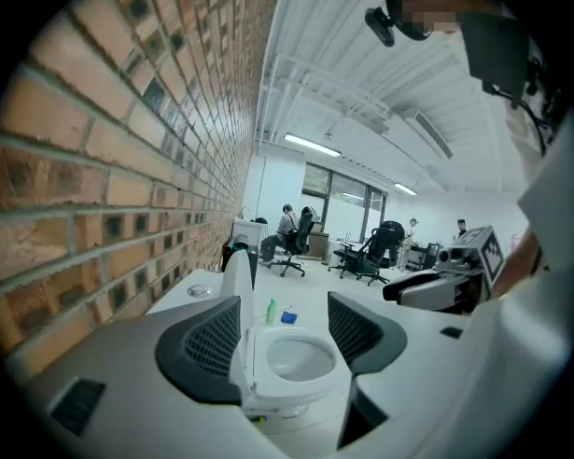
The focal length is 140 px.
Input: What distance separates the spot at pixel 260,261 from the camera? Report lengths in m.
Output: 2.71 m
Input: What distance separates the bowl @ 299,354 from the camera? Report lengths in m.
Output: 0.54 m
Input: What distance separates the spot at pixel 189,195 from the camera? Report lengths in m.
Output: 0.42 m
